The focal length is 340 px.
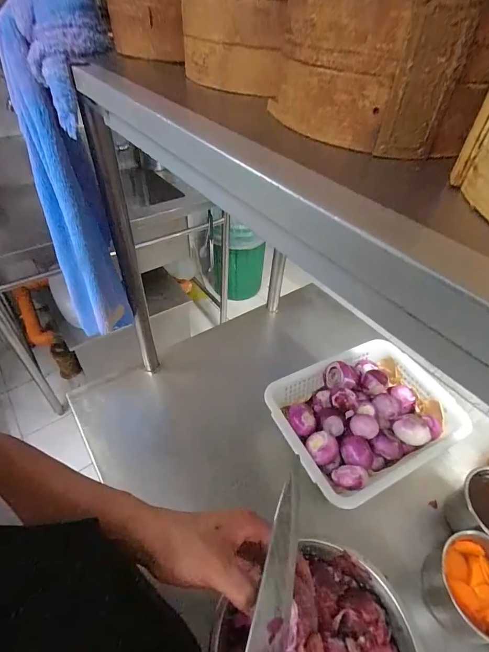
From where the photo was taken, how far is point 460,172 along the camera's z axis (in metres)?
0.139

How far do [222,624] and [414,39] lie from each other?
0.556 m

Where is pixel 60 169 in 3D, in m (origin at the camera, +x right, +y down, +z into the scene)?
(-0.222, -0.190, 0.413)

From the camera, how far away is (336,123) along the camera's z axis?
16.7 cm

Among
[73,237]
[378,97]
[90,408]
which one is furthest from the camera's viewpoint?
[90,408]

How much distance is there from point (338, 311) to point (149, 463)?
56.5 centimetres

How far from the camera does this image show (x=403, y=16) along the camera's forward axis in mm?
136

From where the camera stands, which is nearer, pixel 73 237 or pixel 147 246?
pixel 73 237

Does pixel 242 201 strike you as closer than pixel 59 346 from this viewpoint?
Yes

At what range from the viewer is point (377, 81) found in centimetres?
15.1

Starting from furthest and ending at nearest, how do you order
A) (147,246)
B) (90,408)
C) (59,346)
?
(59,346) > (147,246) > (90,408)

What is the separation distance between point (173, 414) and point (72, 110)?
0.535 meters

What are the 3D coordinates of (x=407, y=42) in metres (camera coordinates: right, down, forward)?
(0.066, -0.116, 0.139)

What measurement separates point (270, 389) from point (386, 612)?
0.336m

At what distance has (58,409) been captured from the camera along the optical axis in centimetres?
167.9

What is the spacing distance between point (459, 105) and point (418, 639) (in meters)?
0.701

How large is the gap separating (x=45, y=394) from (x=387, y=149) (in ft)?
6.219

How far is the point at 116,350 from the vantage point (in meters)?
1.451

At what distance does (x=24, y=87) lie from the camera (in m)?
0.369

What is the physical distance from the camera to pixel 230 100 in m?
0.264

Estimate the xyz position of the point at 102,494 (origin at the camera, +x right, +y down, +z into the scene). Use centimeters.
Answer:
(-14.2, 16.9, 34.3)

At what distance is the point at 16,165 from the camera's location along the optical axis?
127.6cm

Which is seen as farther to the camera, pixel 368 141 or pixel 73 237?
pixel 73 237
